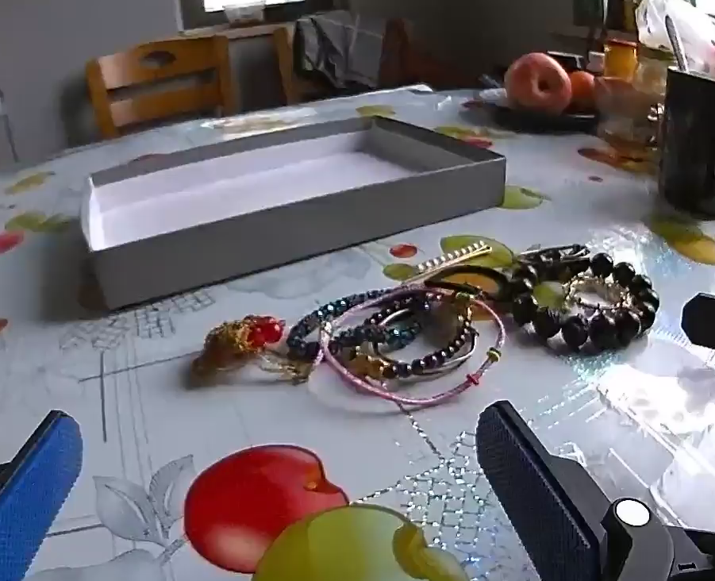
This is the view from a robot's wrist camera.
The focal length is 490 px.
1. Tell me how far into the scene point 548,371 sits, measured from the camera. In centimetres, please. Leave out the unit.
20.2
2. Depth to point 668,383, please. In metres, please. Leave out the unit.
0.187
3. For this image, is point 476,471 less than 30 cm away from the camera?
yes
